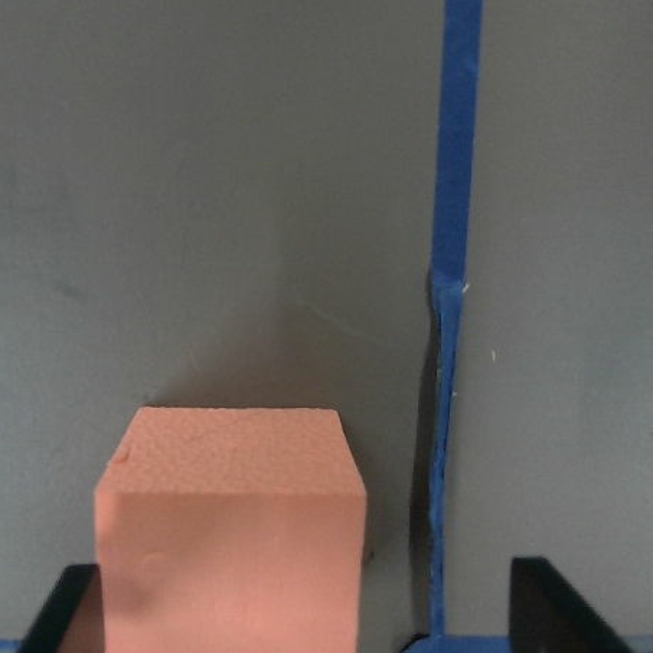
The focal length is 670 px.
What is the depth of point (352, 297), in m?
0.193
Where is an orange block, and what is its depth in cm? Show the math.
Location: (231, 509)
Edges: (97, 543), (362, 543)
Apparent span = 362 - 97 = 265 px
Real span ≈ 5.6 cm
Depth = focal length * real span / apparent span = 670 * 5.6 / 265 = 14.2 cm
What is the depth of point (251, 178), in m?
0.186
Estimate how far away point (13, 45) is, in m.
0.179
